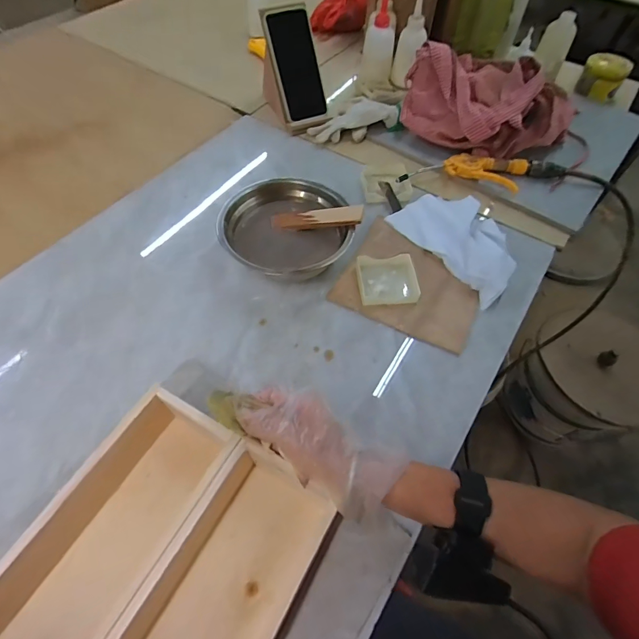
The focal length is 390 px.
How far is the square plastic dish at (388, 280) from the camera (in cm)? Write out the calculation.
Opposite edges: (357, 279), (417, 280)
Actual size parallel to the image plane ≈ 8.0 cm
Apparent size = √((417 − 357)² + (280 − 279)²) = 60 px
Distance from the camera = focal length × actual size / apparent size = 390 × 8.0 / 60 = 52.0 cm
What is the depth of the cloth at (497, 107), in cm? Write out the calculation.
Opposite edges: (406, 83), (574, 116)
Actual size parallel to the image plane ≈ 29.2 cm
Apparent size = √((574 − 406)² + (116 − 83)²) = 171 px
Distance from the camera = focal length × actual size / apparent size = 390 × 29.2 / 171 = 66.6 cm
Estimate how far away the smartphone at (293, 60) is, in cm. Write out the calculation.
Opposite edges: (280, 6), (306, 129)
Actual size parallel to the image plane ≈ 21.7 cm
Apparent size = √((306 − 280)² + (129 − 6)²) = 126 px
Distance from the camera = focal length × actual size / apparent size = 390 × 21.7 / 126 = 67.2 cm
